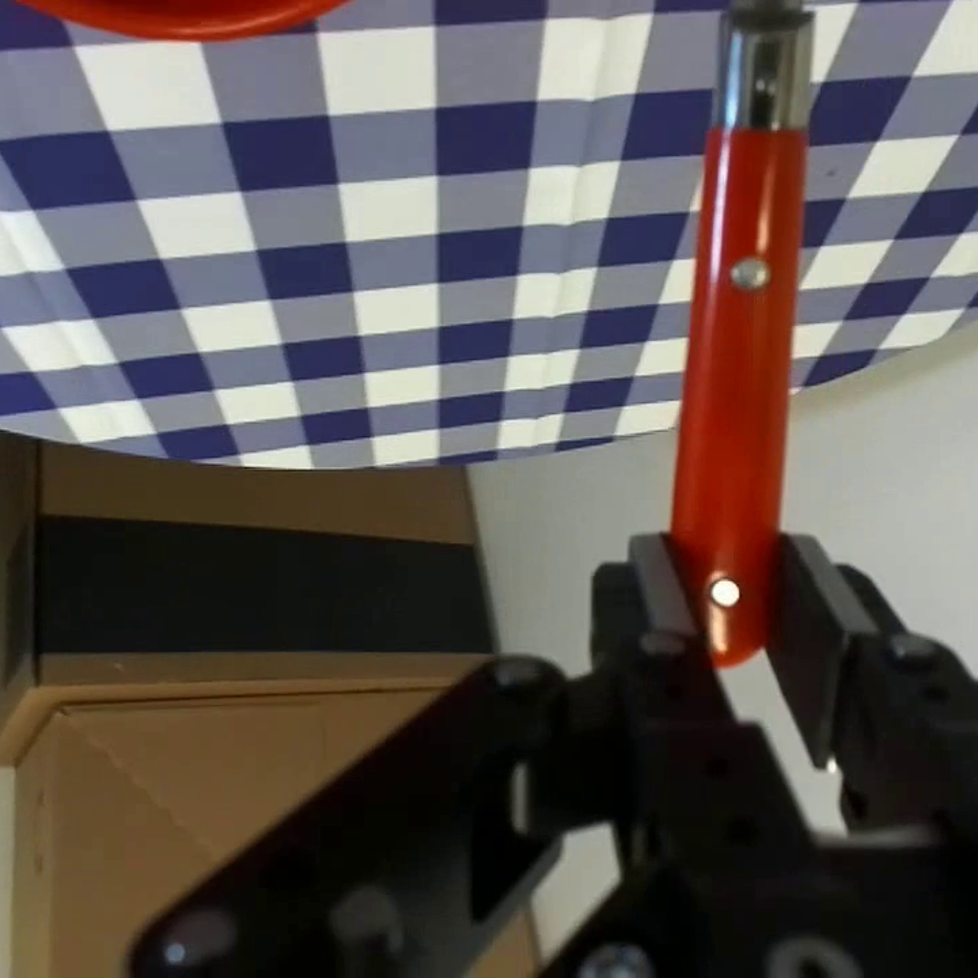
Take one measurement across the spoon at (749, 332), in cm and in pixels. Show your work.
True size ≈ 1.6 cm
Edges: (690, 327), (794, 337)
Apparent size = √((794 - 690)² + (337 - 327)²) = 104 px
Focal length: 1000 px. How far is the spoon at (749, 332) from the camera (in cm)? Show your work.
Depth = focal length × true size / apparent size = 1000 × 1.6 / 104 = 15.4 cm
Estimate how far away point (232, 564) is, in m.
1.13
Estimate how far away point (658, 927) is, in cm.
8.6
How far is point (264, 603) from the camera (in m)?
1.13
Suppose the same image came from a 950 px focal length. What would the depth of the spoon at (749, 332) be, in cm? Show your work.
Depth = focal length × true size / apparent size = 950 × 1.6 / 104 = 14.6 cm
